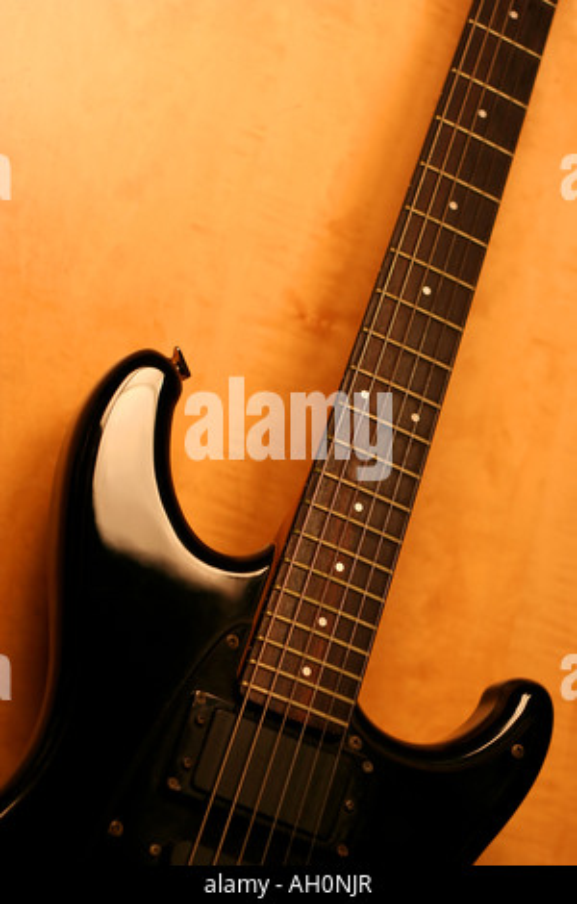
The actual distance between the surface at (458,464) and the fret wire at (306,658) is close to 0.203 m.
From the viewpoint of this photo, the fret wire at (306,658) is 0.770 m away.
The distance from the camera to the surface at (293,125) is 0.906 m.
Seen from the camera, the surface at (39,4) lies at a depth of 0.862 m.
